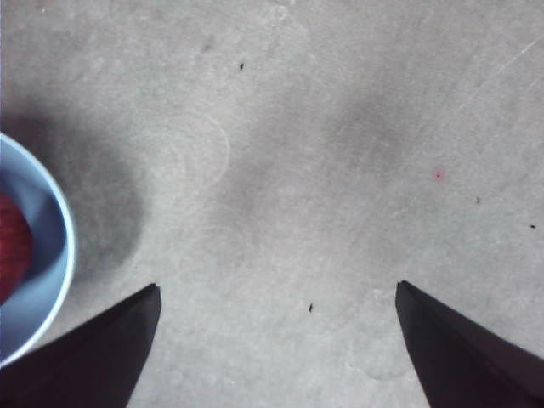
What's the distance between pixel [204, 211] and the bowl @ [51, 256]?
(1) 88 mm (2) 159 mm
1

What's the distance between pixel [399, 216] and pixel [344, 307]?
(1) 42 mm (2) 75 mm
2

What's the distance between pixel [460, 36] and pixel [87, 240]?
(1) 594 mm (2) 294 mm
2

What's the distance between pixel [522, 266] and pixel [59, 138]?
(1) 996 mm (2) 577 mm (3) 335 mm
3

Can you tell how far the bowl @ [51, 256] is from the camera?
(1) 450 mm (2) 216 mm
2

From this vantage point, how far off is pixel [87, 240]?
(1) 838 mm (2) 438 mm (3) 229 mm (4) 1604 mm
3

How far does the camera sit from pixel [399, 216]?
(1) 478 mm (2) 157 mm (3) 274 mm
3

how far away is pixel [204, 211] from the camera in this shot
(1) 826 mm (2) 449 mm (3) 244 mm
3

